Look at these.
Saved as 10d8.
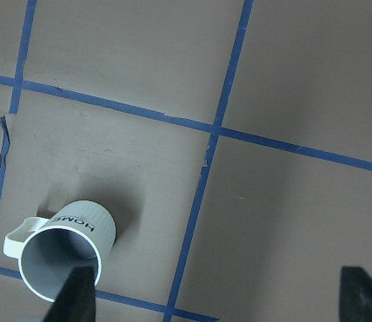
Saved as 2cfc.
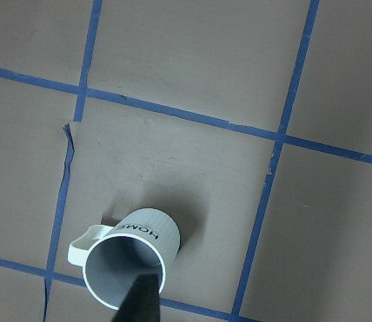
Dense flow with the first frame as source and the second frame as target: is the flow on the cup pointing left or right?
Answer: right
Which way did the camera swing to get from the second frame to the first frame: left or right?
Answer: right
